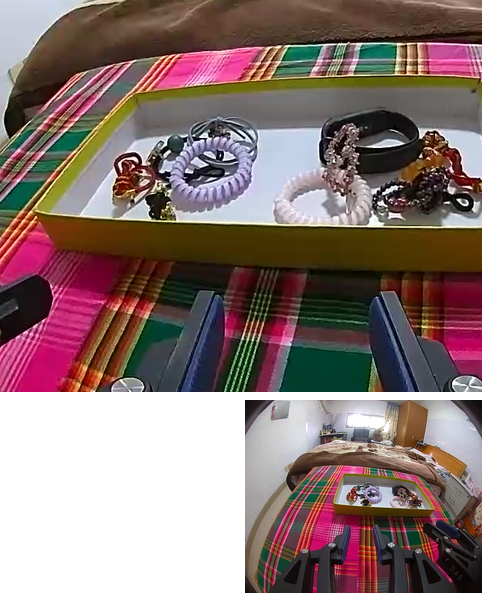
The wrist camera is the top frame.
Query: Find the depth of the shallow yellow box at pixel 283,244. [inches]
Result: 8.3 inches
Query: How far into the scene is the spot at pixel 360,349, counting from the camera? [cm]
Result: 18.0 centimetres
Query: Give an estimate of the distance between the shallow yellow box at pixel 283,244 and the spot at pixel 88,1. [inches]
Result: 39.5 inches
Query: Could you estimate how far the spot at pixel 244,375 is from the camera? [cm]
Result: 18.4 centimetres
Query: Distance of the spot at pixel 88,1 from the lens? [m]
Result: 0.974 metres
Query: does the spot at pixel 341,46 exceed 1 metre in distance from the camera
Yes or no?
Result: No
